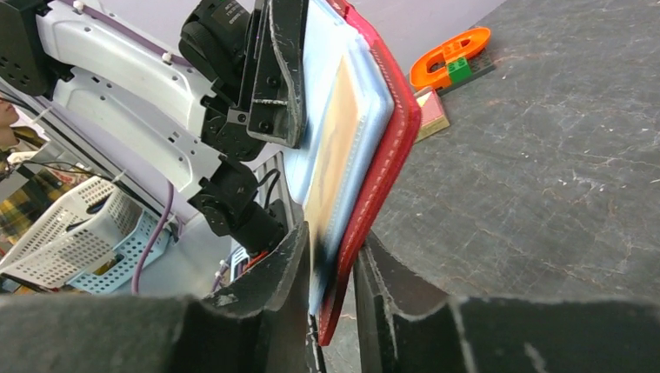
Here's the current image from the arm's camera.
Need depth of the orange-tan card at x=334, y=176 from the camera.
11.9 centimetres from the camera.
Hey, which is nearer the camera, the spot at x=399, y=115 or the orange letter-shaped block at x=452, y=50?
Looks like the spot at x=399, y=115.
Is the spot at x=203, y=180 or the spot at x=345, y=262 the nearer one?
Looks like the spot at x=345, y=262.
